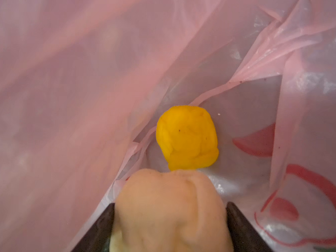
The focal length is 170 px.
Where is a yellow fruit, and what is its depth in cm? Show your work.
Position in the image: (186, 138)
Edges: (157, 143), (215, 132)
Size in pixels = √((215 - 157)² + (143 - 132)²) = 59 px
Real size ≈ 6.0 cm
Depth = focal length × real size / size in pixels = 170 × 6.0 / 59 = 17.3 cm
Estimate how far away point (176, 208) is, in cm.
8.9
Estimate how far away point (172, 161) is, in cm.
16.4
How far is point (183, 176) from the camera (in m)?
0.10
